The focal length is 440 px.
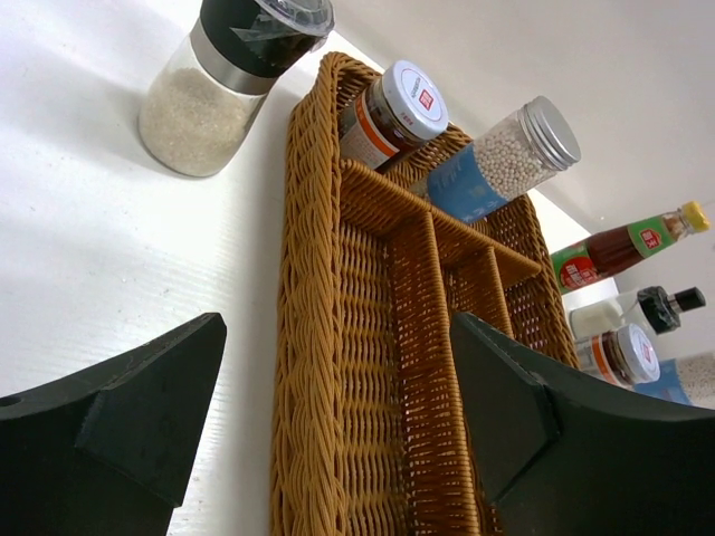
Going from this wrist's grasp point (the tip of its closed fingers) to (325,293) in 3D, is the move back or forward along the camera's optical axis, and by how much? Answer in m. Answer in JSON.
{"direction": "forward", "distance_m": 0.088}

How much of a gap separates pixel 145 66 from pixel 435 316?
0.27m

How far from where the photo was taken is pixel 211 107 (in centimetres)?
24.2

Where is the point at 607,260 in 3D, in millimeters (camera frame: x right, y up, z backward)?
(287, 15, -481)

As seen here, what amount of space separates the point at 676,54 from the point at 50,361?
70.8 centimetres

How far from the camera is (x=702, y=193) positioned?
744mm

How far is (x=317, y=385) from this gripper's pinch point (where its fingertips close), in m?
0.07

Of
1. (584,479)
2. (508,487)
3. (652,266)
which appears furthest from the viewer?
(652,266)

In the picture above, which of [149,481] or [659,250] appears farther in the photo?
[659,250]

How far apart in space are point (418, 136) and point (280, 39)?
0.463 ft

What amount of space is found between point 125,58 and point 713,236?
91.0 centimetres

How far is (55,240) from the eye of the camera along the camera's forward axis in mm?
219

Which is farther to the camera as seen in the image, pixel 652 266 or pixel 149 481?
pixel 652 266

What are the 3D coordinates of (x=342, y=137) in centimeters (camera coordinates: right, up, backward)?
(-0.5, 10.5, -33.6)

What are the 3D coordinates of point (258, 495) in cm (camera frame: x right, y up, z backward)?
(-4.9, -11.9, -23.3)

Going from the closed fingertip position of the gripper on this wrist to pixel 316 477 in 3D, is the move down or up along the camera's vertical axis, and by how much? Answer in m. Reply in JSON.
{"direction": "down", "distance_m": 0.075}

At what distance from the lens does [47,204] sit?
0.22m

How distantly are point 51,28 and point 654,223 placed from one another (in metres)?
0.55

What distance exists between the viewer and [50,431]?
0.07m

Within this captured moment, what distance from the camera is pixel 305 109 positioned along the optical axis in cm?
35.2

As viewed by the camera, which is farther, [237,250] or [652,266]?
[652,266]

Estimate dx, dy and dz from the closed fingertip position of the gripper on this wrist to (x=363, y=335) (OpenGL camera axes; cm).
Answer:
(1.5, -2.8, -16.8)

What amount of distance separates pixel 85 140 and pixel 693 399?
64.2cm

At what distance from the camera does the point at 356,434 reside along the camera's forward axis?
0.914ft

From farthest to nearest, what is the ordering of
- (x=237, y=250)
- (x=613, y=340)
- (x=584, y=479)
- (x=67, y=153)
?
(x=613, y=340) → (x=237, y=250) → (x=67, y=153) → (x=584, y=479)

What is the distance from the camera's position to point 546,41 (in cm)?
53.0

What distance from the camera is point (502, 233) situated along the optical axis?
1.623 feet
